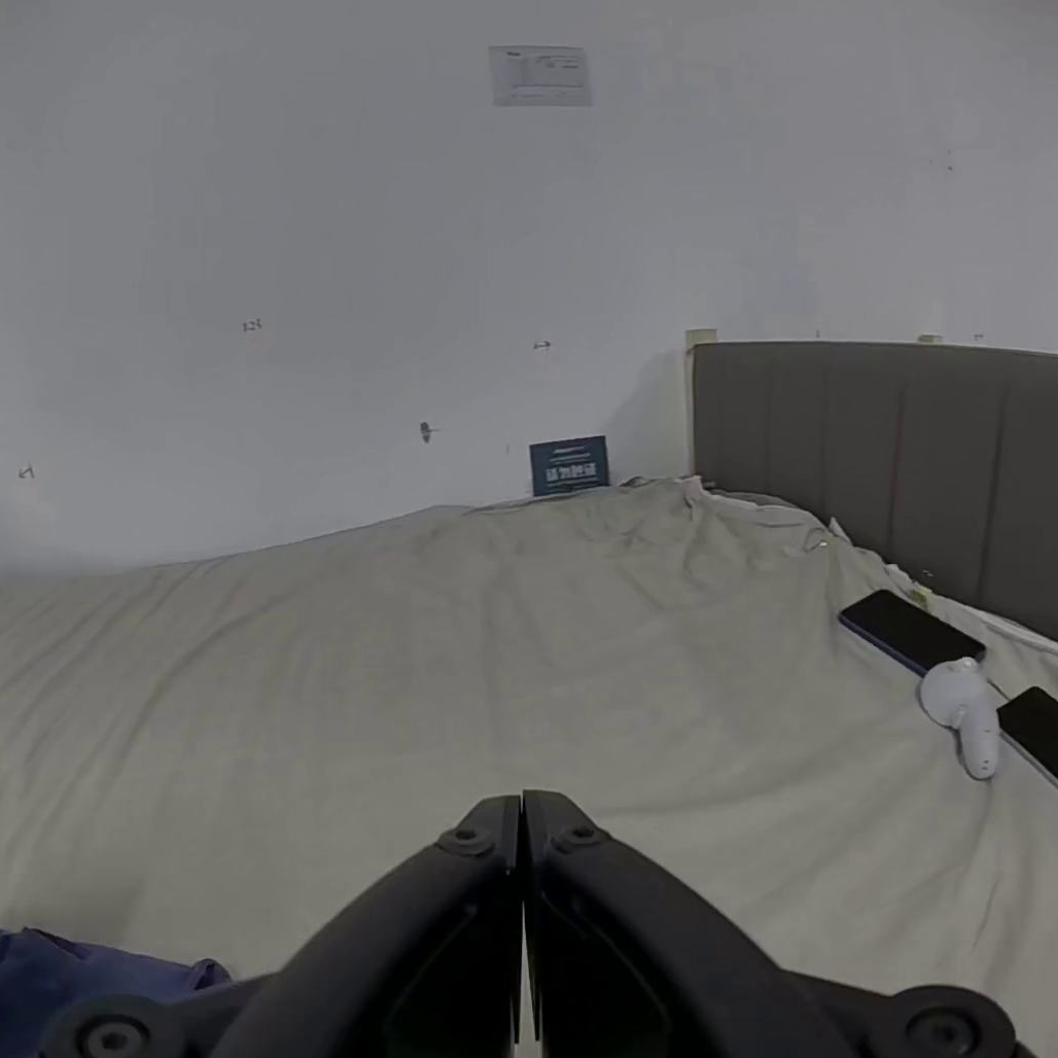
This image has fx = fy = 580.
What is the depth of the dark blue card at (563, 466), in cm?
131.3
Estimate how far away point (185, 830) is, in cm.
38.6
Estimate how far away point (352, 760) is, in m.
0.47
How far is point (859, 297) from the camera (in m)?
1.33
